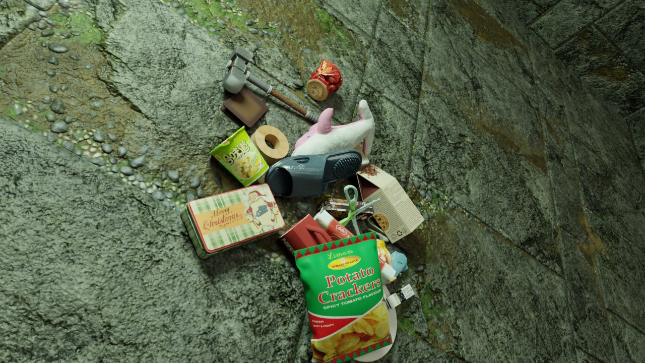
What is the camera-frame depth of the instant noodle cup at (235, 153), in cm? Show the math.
Edges: (226, 139), (257, 179)
Actual span across the line of sight ~ 11.3 cm
Apparent span = sqrt((257 - 226)**2 + (179 - 139)**2) = 51 px
Focal length ~ 460 px
Depth = focal length * actual span / apparent span = 460 * 11.3 / 51 = 101.9 cm
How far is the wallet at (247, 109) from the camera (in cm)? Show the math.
Edges: (231, 95), (258, 120)
Actual span across the line of sight ~ 9.2 cm
Apparent span = sqrt((258 - 231)**2 + (120 - 95)**2) = 37 px
Depth = focal length * actual span / apparent span = 460 * 9.2 / 37 = 114.4 cm
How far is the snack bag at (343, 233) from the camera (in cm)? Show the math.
Edges: (317, 212), (393, 280)
Actual span across the line of sight ~ 23.4 cm
Apparent span = sqrt((393 - 317)**2 + (280 - 212)**2) = 102 px
Depth = focal length * actual span / apparent span = 460 * 23.4 / 102 = 105.5 cm
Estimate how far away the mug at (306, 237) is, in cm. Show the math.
Edges: (290, 253), (321, 227)
Actual span across the line of sight ~ 8.7 cm
Apparent span = sqrt((321 - 290)**2 + (253 - 227)**2) = 40 px
Depth = focal length * actual span / apparent span = 460 * 8.7 / 40 = 100.0 cm
